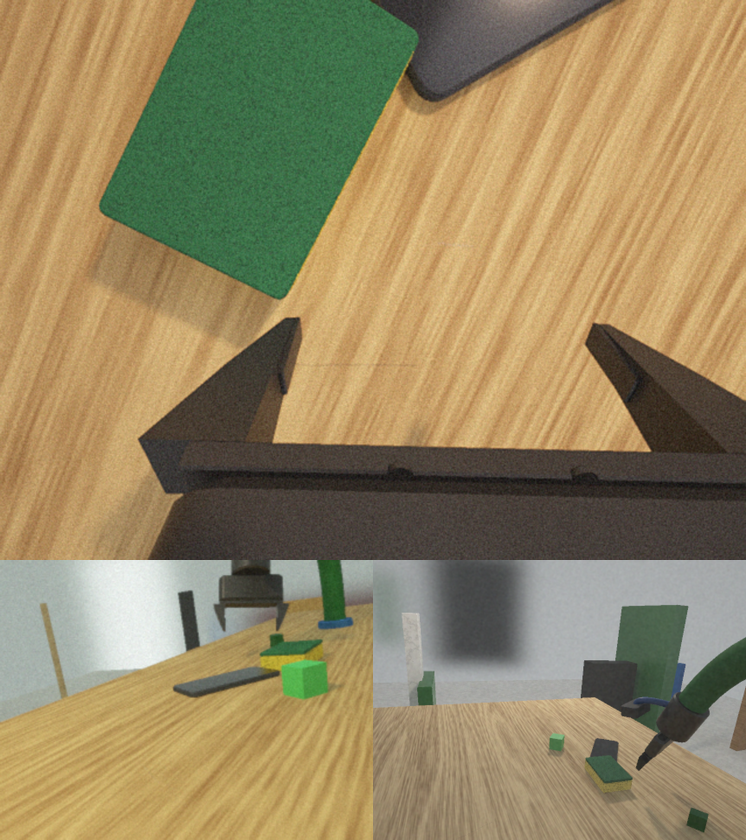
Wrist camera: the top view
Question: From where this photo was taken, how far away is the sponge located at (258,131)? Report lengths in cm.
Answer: 13.2 cm

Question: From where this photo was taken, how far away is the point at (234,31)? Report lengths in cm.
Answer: 12.7 cm

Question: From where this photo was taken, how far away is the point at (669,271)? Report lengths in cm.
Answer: 19.2 cm

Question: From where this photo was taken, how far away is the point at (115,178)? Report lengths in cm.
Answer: 12.9 cm

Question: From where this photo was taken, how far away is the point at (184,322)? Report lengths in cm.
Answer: 16.8 cm

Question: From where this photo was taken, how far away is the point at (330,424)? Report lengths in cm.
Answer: 18.1 cm

